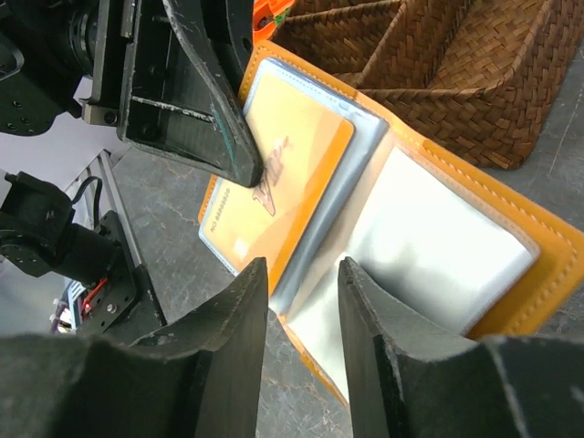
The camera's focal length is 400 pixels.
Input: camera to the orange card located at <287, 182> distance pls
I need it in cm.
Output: 16.1
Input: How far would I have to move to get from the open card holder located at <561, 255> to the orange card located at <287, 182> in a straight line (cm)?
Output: 9.8
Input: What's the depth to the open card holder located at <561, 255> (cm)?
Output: 10.4
